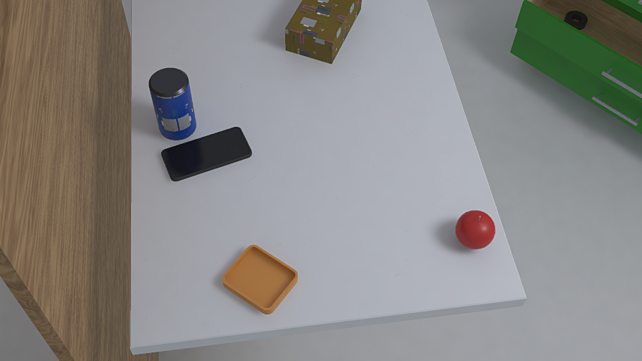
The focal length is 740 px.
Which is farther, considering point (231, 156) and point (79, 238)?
point (231, 156)

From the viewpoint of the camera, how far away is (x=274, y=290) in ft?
3.736

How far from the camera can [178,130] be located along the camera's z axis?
127.9 cm

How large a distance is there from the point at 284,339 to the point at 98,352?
0.798m

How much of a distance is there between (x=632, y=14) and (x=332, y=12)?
45.58 inches

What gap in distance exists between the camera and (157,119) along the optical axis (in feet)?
4.192

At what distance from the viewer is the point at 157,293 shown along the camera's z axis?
1135 millimetres

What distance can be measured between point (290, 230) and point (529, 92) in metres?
1.546

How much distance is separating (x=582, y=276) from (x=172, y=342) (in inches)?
54.85

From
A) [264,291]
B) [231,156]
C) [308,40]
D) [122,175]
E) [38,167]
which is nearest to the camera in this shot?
[38,167]

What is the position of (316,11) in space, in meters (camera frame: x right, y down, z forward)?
(-0.009, -0.326, 1.422)

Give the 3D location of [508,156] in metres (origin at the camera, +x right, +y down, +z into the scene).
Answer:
(0.592, -0.076, 2.340)

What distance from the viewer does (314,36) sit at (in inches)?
54.40

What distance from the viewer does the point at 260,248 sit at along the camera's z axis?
116.7 cm

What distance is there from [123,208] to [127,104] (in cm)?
33.2

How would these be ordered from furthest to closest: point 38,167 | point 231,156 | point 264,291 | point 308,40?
point 308,40 > point 231,156 > point 264,291 > point 38,167

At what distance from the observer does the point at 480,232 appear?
115.0 centimetres

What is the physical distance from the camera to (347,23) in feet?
4.715

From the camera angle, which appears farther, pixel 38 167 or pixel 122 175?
pixel 122 175

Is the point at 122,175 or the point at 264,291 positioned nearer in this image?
the point at 264,291

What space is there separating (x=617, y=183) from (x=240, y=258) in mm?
1544

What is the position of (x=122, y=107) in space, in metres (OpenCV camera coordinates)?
(-0.472, -0.173, 1.765)

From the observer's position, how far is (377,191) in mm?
1254
